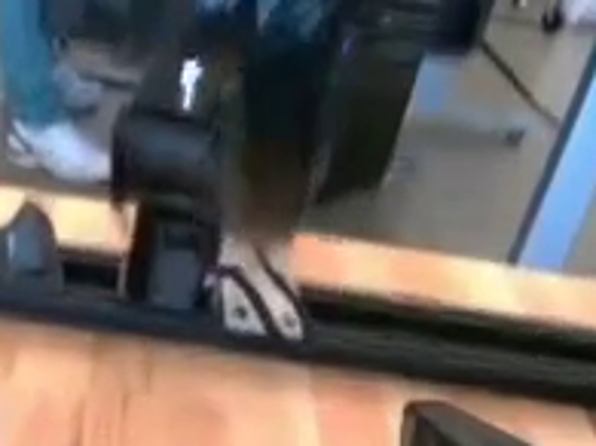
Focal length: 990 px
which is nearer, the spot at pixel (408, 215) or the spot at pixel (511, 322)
spot at pixel (511, 322)
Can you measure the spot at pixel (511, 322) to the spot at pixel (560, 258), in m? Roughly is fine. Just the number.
1.6
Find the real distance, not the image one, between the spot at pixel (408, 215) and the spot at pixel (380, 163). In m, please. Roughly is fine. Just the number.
0.2
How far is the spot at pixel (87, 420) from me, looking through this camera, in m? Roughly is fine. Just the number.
0.5
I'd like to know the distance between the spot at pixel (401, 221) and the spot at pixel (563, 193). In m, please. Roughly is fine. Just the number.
0.4
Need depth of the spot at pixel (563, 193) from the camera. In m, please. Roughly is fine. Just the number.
2.2
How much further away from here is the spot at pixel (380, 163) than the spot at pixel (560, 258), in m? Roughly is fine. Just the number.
0.4
